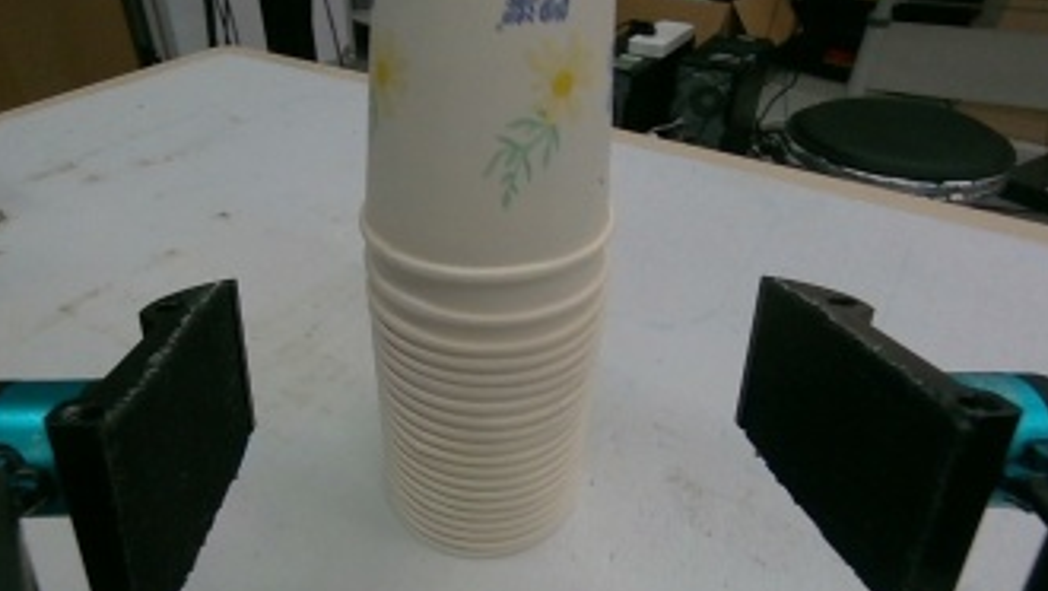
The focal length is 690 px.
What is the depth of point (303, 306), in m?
0.362
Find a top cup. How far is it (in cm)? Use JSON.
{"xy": [490, 49], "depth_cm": 14.1}
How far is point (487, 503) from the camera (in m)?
0.222
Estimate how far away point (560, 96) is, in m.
0.149
